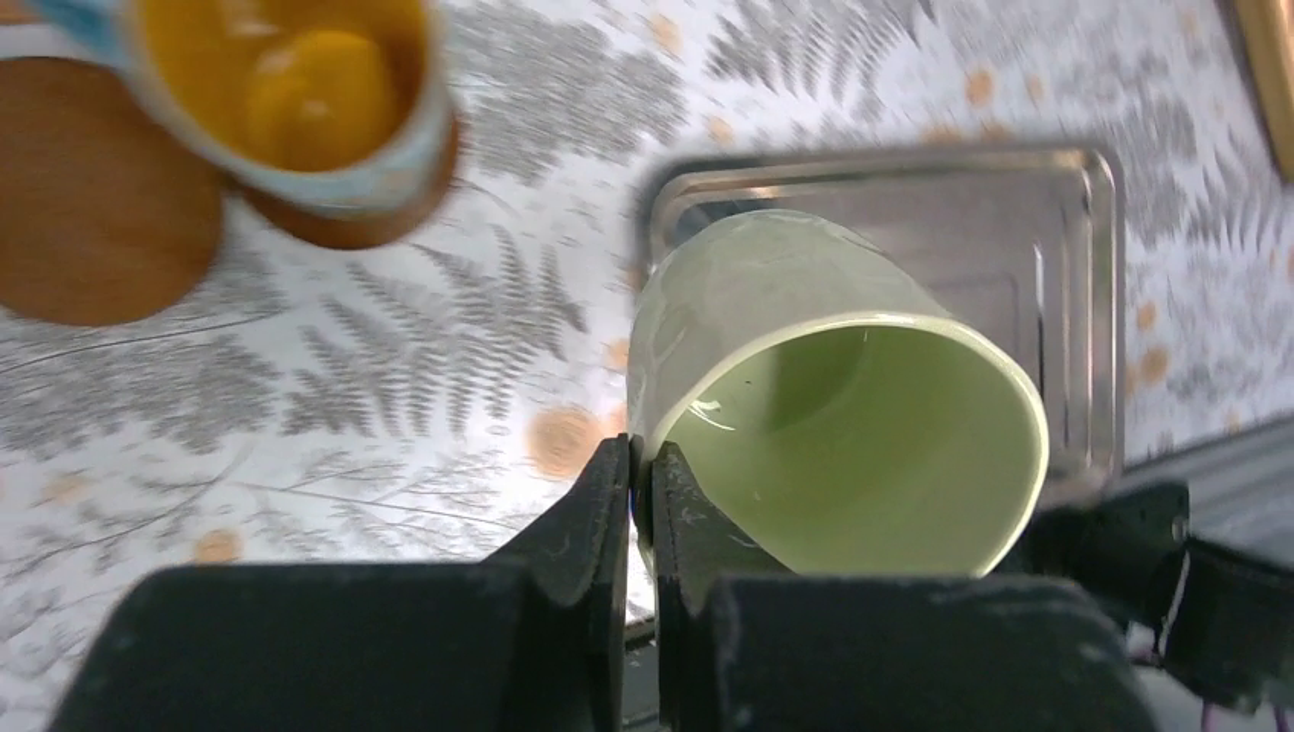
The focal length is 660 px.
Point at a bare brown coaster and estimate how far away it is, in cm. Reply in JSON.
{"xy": [92, 199], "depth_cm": 27.2}
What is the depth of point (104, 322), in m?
0.281
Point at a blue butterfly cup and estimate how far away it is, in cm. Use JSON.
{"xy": [290, 77], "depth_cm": 28.3}
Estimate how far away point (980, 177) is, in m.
0.417
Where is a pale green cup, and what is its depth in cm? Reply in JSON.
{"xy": [794, 298], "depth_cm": 13.4}
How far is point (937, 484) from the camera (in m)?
0.168
